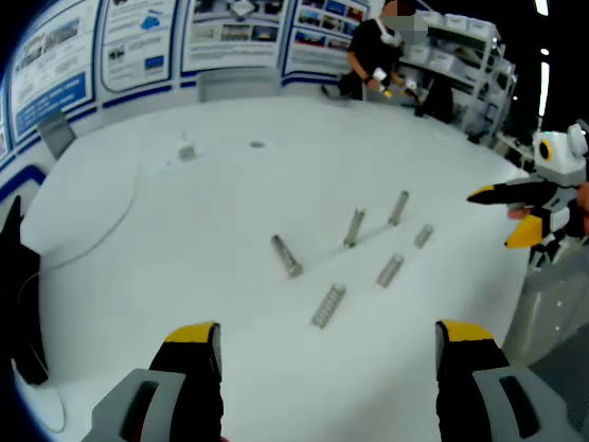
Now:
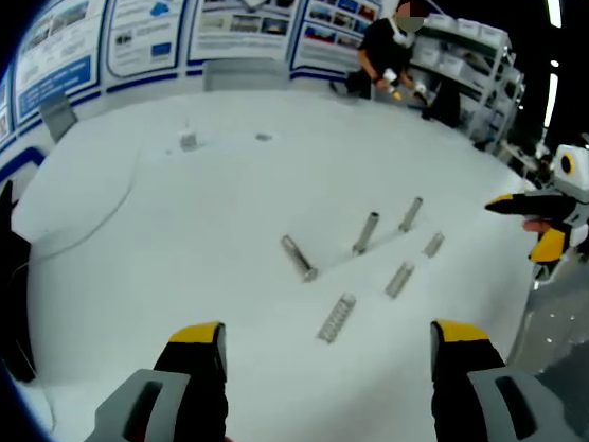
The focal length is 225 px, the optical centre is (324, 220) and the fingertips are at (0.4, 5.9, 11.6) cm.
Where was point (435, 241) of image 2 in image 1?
[425, 232]
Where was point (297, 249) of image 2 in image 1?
[286, 248]
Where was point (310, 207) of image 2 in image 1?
[300, 207]
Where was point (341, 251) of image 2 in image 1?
[331, 247]
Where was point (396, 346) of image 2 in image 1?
[388, 332]
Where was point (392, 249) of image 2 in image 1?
[381, 242]
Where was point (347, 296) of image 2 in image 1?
[339, 285]
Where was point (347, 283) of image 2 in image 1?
[338, 275]
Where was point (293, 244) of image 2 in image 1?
[282, 243]
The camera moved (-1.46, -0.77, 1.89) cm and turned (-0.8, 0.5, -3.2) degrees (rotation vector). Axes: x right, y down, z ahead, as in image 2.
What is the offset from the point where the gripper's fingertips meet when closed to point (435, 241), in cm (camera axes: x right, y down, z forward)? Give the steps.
In image 1: (425, 232)
Lens distortion: too large to triangulate
Depth by eye ≈ 30.9 cm
Right of the camera ≈ 16.7 cm
Down from the camera ≈ 3.1 cm
Offset = (right, down, depth) − fingertips = (16.7, 3.1, 30.9) − (0.4, 5.9, 11.6) = (16.3, -2.8, 19.3) cm
Between the fingers? no
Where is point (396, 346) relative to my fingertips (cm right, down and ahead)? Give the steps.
In image 1: (388, 332)
Lens distortion: too large to triangulate
Depth by eye ≈ 18.9 cm
Right of the camera ≈ 7.1 cm
Down from the camera ≈ 12.4 cm
Offset = (right, down, depth) − fingertips = (7.1, 12.4, 18.9) − (0.4, 5.9, 11.6) = (6.7, 6.5, 7.3) cm
Between the fingers? no
